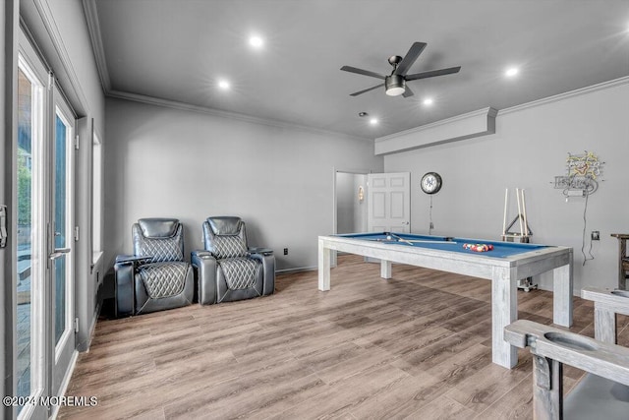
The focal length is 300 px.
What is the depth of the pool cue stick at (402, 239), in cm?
408.4
